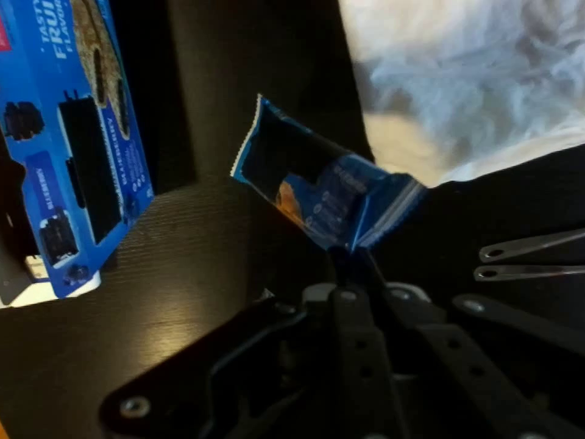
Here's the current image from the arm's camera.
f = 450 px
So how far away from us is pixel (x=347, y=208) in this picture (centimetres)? 16.3
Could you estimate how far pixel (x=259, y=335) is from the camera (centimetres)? 10.8
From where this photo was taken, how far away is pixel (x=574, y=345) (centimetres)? 10.7
